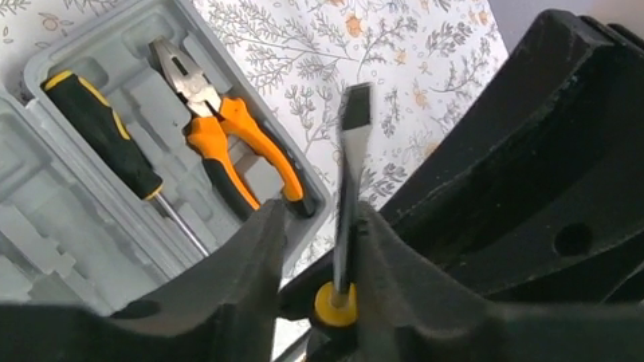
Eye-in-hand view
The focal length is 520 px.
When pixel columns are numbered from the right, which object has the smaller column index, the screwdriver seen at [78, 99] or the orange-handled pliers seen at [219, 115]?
the orange-handled pliers
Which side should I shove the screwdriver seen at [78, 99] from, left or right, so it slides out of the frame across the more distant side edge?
left
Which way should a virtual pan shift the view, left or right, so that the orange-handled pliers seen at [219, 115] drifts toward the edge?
right
